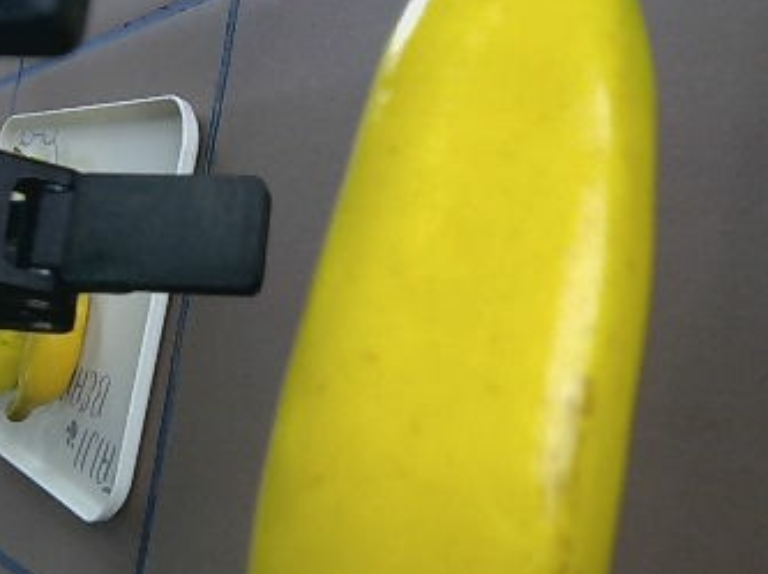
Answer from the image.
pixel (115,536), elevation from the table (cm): 0.0
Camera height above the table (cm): 28.5
